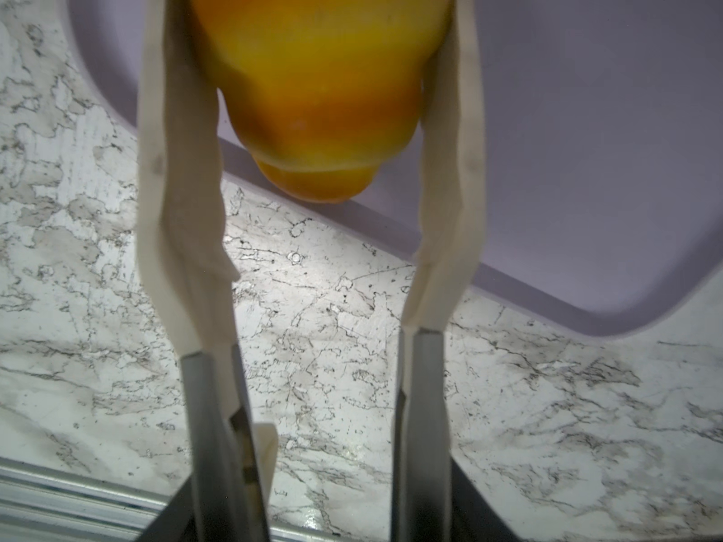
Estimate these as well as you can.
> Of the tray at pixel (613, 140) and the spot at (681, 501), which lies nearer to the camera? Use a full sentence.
For the tray at pixel (613, 140) versus the spot at (681, 501), closer to the camera is the tray at pixel (613, 140).
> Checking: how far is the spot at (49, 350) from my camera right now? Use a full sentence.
The range from the camera to the spot at (49, 350) is 150 mm.
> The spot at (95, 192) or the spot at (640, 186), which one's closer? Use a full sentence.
Of the spot at (640, 186) and the spot at (95, 192), the shallower in depth is the spot at (95, 192).
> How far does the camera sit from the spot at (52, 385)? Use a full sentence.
The distance between the lens and the spot at (52, 385) is 160 mm.
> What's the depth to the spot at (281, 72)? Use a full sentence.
The camera sees the spot at (281, 72) at a depth of 66 mm.
